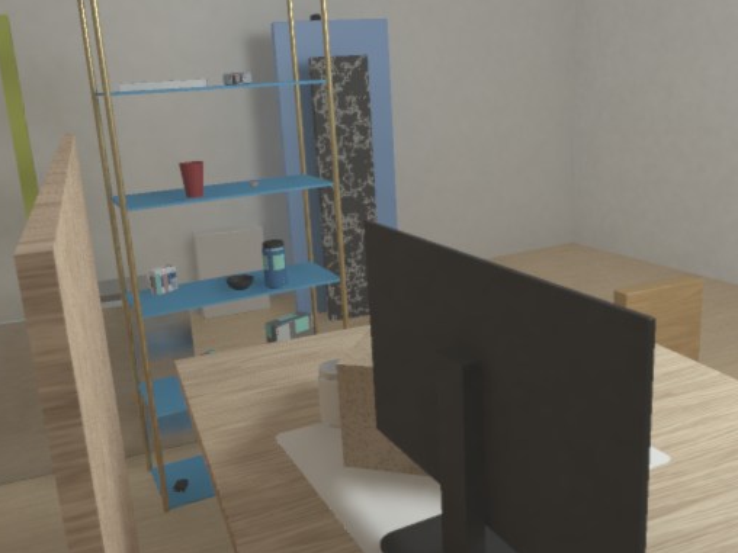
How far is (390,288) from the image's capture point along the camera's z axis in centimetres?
97.0

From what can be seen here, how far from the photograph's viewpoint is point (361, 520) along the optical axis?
1006 mm

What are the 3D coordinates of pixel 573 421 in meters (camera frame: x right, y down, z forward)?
(0.186, 0.132, 0.672)

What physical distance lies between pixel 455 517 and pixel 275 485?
34.9cm

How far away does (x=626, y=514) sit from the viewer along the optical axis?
0.63 metres

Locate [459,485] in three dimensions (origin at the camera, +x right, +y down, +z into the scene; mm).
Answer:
(102, 235, 833)

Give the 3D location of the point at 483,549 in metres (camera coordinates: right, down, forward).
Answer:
(0.131, 0.315, 0.853)

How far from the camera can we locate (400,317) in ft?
3.14

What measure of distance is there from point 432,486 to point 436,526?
0.11 metres

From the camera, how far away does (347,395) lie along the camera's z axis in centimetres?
110.8

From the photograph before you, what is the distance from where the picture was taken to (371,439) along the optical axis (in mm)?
1116

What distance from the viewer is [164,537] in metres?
2.10

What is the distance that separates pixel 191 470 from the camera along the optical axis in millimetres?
2431

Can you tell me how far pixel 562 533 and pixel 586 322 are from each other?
225 millimetres

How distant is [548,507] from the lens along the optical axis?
730 mm

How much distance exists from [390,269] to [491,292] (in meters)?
0.23
